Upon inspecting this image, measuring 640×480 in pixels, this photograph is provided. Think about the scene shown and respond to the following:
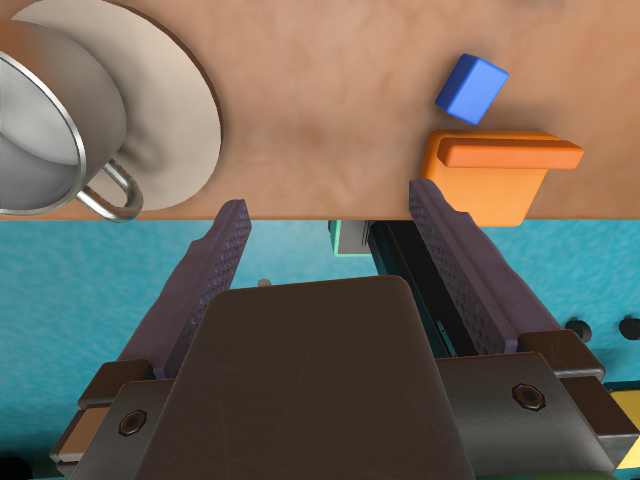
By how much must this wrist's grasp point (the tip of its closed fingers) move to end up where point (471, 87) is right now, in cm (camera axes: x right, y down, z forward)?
(10.5, -9.2, 7.1)

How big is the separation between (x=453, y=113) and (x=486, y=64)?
36mm

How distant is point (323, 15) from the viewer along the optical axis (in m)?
0.23

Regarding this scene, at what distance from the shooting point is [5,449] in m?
2.13

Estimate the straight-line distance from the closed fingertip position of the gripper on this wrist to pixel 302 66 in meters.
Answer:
0.14

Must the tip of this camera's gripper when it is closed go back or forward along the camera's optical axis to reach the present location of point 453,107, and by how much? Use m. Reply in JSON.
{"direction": "forward", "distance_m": 0.078}

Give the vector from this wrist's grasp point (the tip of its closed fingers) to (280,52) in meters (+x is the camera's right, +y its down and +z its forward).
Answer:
(-0.032, -0.117, 0.072)

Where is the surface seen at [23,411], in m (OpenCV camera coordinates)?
(-1.702, 0.984, 1.903)

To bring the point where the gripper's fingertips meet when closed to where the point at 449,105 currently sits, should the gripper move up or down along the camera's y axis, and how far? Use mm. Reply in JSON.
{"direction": "up", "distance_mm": 82}

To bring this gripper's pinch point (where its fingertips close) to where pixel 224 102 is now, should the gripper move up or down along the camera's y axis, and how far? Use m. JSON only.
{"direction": "up", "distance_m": 0.088}

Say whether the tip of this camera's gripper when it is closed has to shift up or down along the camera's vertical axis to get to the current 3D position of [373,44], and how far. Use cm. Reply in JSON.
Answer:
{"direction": "up", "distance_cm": 12.4}

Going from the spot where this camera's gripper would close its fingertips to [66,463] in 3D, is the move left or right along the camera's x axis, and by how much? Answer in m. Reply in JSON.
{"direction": "left", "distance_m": 0.053}

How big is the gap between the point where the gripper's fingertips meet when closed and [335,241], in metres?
0.91

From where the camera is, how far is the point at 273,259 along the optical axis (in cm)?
140.7

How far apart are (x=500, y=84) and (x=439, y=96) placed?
0.139 ft

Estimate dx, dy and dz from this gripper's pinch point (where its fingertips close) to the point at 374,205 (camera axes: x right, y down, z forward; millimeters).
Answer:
(49, -16, 155)

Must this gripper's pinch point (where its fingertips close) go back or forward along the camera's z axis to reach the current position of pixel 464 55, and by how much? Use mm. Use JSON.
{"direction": "forward", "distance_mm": 77}

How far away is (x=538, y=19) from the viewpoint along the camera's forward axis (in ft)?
0.79

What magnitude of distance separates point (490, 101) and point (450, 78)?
35mm

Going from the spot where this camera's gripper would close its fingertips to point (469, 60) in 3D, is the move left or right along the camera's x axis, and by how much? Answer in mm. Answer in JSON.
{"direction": "right", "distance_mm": 103}
